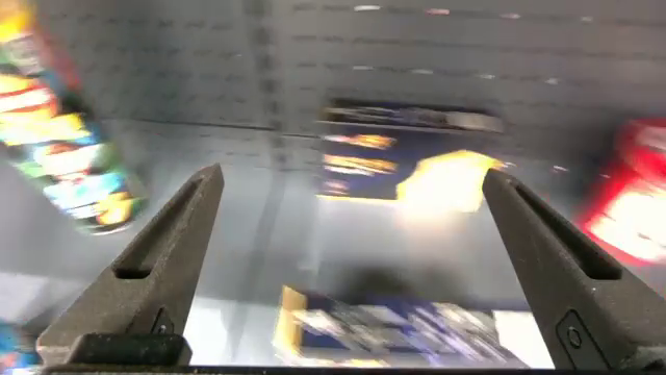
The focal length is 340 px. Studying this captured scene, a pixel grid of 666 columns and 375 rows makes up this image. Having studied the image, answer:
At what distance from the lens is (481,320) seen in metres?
0.20

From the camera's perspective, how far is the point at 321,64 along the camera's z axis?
0.29 meters

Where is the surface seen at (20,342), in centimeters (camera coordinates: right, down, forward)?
(-24.0, 12.0, 26.1)

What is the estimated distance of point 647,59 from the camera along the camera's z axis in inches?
10.38

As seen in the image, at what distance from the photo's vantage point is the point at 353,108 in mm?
325

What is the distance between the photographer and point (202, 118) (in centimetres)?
35.6

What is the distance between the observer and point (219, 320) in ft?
0.99

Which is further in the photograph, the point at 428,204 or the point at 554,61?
the point at 428,204

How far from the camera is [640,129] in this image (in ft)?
1.00

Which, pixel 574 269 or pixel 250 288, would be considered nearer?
pixel 574 269

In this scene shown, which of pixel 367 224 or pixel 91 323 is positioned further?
pixel 367 224

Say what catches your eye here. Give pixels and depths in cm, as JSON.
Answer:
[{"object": "dark blue box", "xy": [416, 156], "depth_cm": 31.2}]

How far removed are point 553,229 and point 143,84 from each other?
0.37 meters

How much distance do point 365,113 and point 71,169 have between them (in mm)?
267

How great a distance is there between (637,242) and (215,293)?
1.283 ft

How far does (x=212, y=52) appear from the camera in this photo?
0.30 meters

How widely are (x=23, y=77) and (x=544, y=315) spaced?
320mm

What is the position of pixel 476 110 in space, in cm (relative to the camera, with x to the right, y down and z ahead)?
(13.5, -7.1, 31.3)
